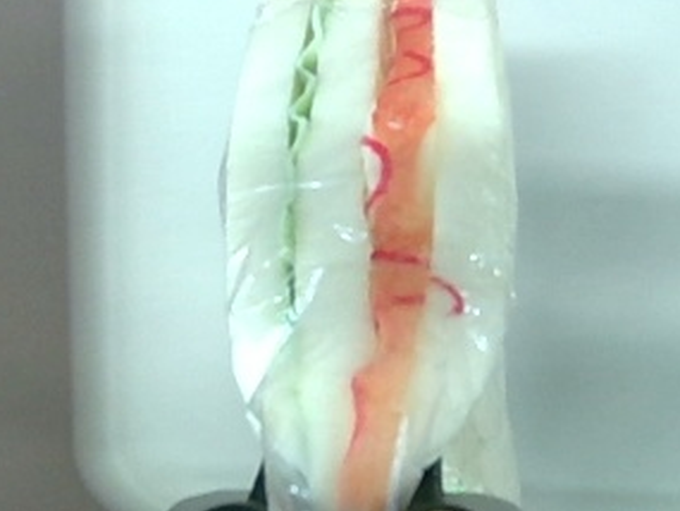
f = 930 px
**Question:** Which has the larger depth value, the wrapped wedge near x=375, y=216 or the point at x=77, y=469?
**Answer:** The point at x=77, y=469

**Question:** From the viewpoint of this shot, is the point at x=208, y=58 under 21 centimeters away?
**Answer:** No

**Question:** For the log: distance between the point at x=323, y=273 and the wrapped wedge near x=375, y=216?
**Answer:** 1.2 centimeters

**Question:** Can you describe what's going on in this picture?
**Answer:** A sandwich in clear plastic wrap is seen close up, with green and orange fillings between slices of white bread. Dark gripper tips are at its lower end, and a pale tray with rounded corners lies behind it. Red curved marks run along the orange filling and nearby bread.

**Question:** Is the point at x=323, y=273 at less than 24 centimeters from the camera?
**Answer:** Yes

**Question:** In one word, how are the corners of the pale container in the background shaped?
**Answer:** Rounded

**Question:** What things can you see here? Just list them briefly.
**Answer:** A wrapped sandwich, a pale tray, dark gripper tips

